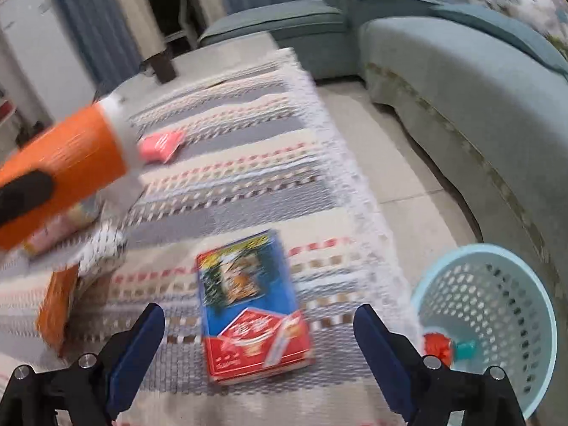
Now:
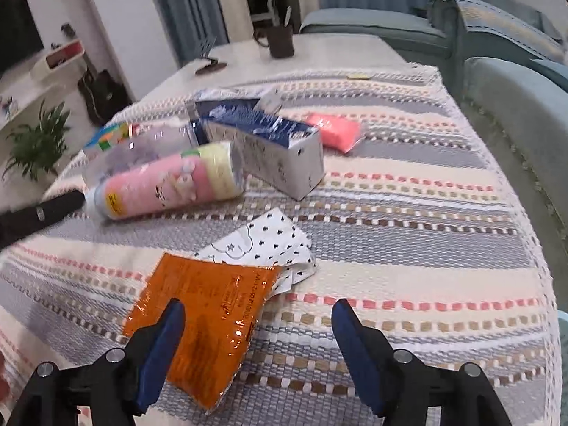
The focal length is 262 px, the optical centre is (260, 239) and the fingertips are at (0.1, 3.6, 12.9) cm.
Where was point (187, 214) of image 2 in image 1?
[70, 241]
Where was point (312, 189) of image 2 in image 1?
[136, 201]
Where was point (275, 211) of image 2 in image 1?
[105, 225]
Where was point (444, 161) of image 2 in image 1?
[257, 137]
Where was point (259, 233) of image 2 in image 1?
[95, 243]
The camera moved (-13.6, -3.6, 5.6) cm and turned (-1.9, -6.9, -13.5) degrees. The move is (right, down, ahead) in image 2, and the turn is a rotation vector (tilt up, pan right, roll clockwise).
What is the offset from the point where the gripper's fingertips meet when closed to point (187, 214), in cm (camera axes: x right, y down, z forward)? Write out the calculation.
Same point in image 1: (70, 241)
Lens distortion: too large to triangulate
Estimated depth ≈ 23.7 cm
Right of the camera ≈ -6.9 cm
Down from the camera ≈ -2.3 cm
From the fingertips = (right, down, depth) - fingertips = (-6.9, -2.3, 23.7) - (0.1, 3.6, 12.9) = (-7.0, -5.9, 10.8) cm
Is that point where the fingertips would close? no
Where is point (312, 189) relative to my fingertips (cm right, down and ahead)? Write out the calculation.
Same point in image 1: (136, 201)
Lens distortion: too large to triangulate
Estimated depth ≈ 22.2 cm
Right of the camera ≈ 4.5 cm
Down from the camera ≈ -4.4 cm
From the fingertips = (right, down, depth) - fingertips = (4.5, -4.4, 22.2) - (0.1, 3.6, 12.9) = (4.4, -8.0, 9.3) cm
Is that point where the fingertips would close? no
